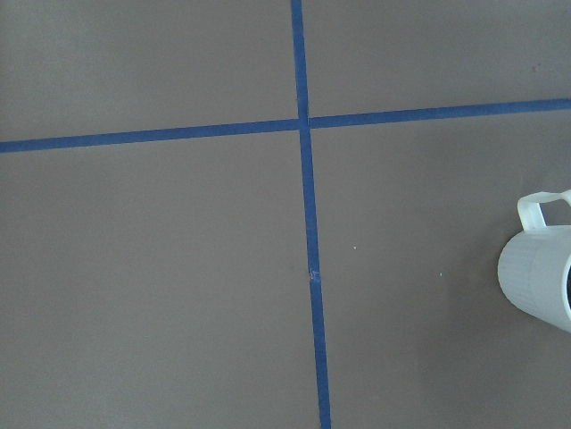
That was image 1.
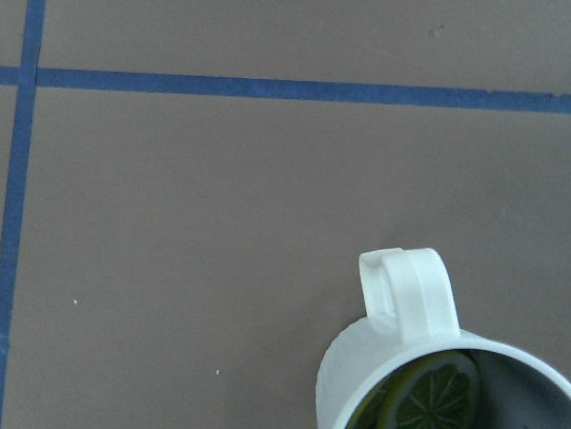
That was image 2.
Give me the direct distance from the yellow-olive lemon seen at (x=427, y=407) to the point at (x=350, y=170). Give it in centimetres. 11.4 cm
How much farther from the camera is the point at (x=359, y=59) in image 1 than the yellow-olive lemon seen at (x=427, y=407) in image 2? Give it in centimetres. 15.4 cm
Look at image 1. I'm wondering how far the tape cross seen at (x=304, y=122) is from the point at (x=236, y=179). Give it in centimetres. 8.0 cm
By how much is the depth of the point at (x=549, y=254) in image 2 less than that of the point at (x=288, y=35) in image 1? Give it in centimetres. 13.2 cm
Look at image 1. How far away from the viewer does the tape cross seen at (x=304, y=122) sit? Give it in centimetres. 37.2 cm
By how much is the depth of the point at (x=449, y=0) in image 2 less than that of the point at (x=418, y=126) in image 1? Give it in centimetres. 11.9 cm
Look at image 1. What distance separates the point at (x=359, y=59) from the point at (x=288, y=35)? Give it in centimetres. 6.7 cm
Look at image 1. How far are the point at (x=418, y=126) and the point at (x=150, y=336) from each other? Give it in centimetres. 30.4 cm
